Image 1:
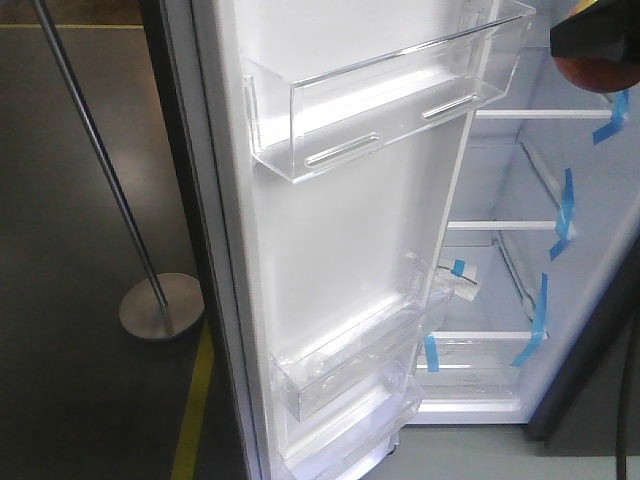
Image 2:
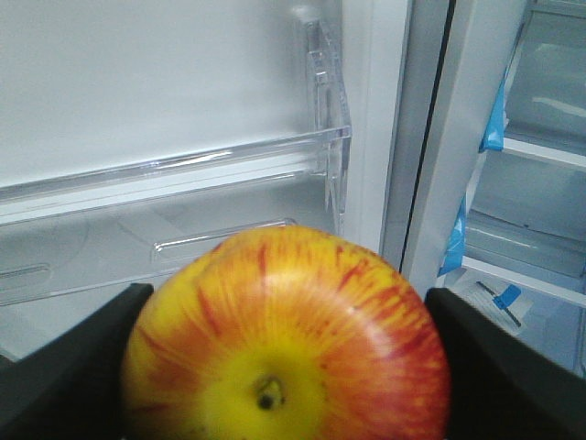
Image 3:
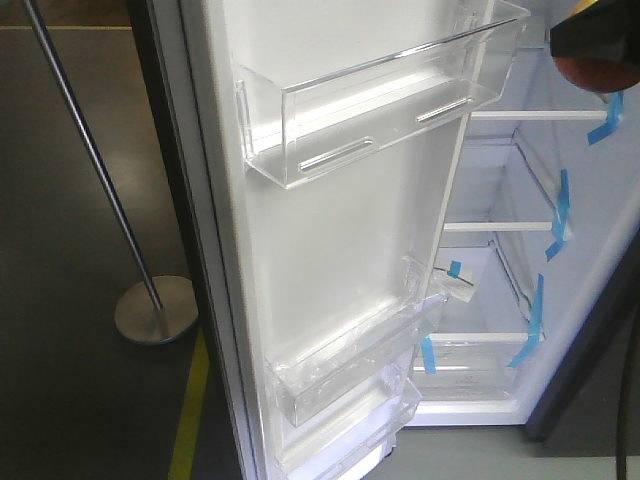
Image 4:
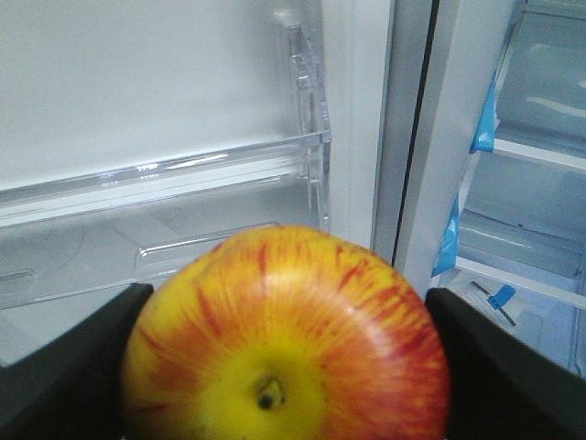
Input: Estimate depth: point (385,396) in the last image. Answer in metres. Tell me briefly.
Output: Roughly 0.071 m.
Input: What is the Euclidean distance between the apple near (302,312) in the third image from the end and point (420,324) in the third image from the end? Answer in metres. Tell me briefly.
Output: Close to 0.027 m.
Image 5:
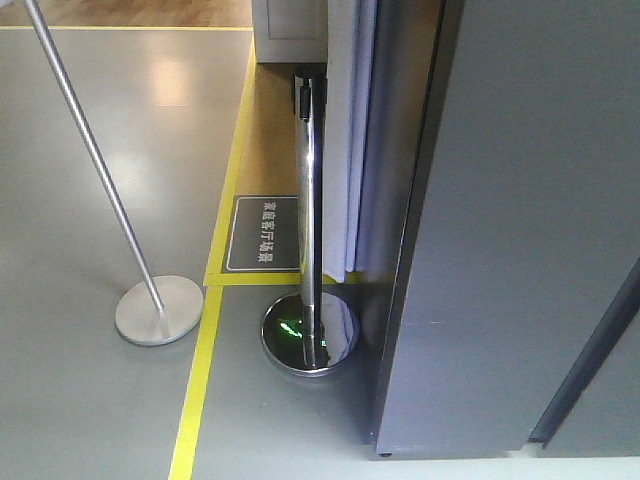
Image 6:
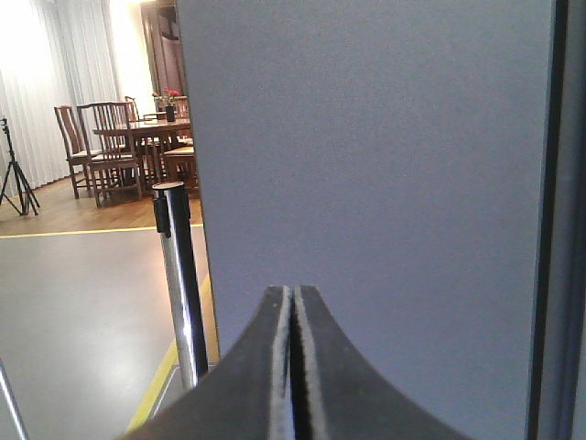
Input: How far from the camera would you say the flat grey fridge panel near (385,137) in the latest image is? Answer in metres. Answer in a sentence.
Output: The flat grey fridge panel near (385,137) in the latest image sits about 0.476 m away.
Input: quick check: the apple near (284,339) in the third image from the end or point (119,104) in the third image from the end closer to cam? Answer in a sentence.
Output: That would be the apple near (284,339) in the third image from the end.
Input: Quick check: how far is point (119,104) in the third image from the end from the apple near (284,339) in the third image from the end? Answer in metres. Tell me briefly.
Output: About 0.199 m.
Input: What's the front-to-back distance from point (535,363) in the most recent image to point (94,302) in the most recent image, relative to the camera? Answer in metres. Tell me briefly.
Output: Approximately 2.052 m.
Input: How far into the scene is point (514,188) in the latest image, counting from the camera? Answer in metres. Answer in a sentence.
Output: It's roughly 0.483 m from the lens.
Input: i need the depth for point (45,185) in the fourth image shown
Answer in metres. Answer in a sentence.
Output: That's 0.265 m.
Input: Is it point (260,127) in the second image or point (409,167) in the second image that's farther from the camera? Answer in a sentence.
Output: That's point (409,167) in the second image.
